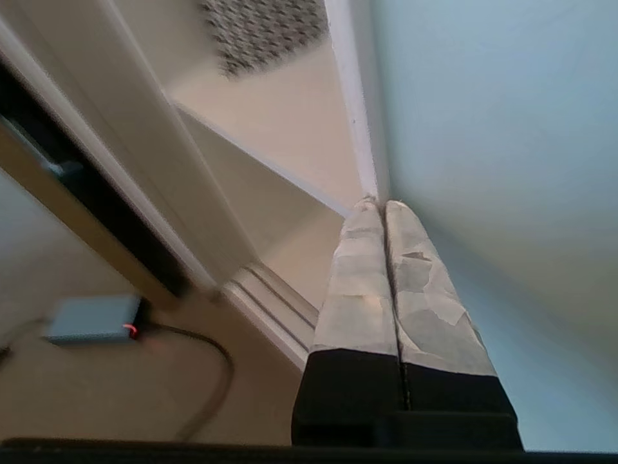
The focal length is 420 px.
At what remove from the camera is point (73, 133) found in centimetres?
66.6

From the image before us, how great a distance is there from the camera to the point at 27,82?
57.9 cm

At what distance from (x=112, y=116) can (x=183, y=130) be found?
11.2 centimetres

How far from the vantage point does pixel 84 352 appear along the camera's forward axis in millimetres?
1063

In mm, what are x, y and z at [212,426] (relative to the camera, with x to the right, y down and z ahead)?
(-198, 404, 874)

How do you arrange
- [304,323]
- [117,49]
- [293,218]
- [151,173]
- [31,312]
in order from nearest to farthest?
[117,49], [151,173], [304,323], [293,218], [31,312]

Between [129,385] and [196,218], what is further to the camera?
[129,385]

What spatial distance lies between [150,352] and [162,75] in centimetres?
65.4

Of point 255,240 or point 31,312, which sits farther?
point 31,312

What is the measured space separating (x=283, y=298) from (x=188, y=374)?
0.917 ft

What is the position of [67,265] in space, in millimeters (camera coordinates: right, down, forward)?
(-701, 99, 1266)

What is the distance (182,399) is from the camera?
92.6 centimetres

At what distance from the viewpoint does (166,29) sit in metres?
0.635

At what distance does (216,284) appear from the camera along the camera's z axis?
0.991m

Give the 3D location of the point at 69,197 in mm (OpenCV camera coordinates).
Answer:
(-434, -63, 788)

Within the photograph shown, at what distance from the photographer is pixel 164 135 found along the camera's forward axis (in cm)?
73.1

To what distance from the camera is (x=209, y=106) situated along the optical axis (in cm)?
58.8

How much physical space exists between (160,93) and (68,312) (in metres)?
0.684

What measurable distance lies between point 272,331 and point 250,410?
0.166 meters

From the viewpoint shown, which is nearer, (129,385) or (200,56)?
(200,56)

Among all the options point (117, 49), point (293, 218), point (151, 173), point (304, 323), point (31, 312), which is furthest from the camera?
point (31, 312)

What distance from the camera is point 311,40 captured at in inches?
25.51

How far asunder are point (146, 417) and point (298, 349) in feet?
1.233
